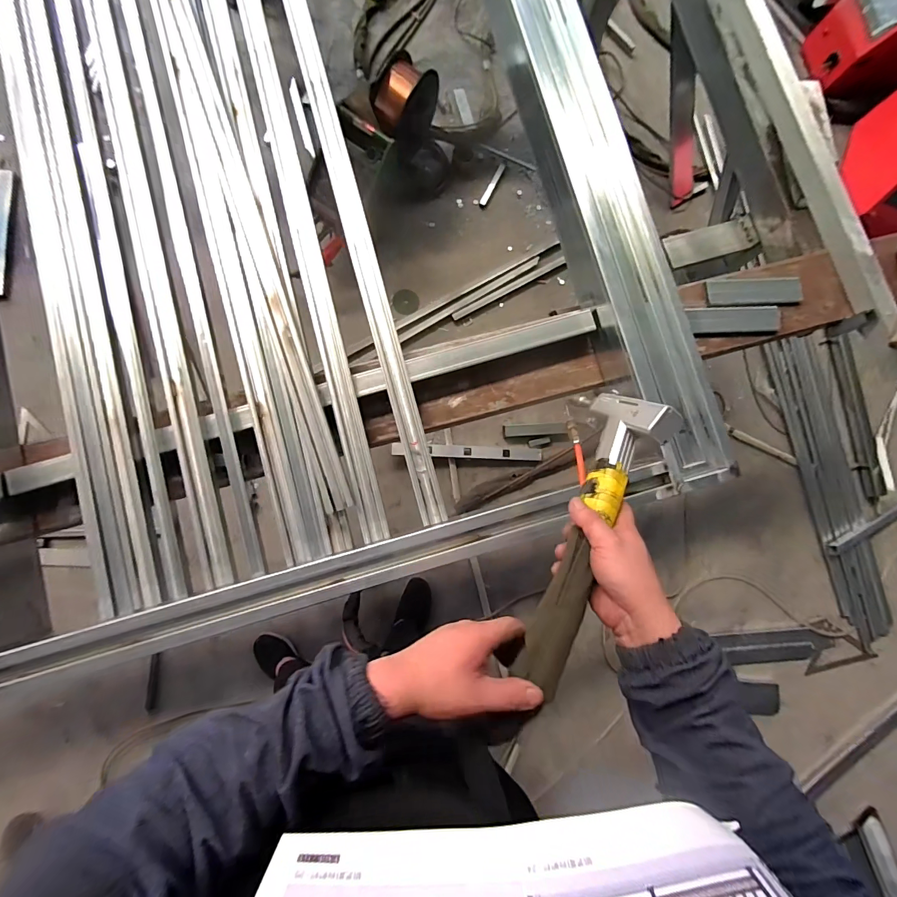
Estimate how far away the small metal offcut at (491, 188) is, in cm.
149.7
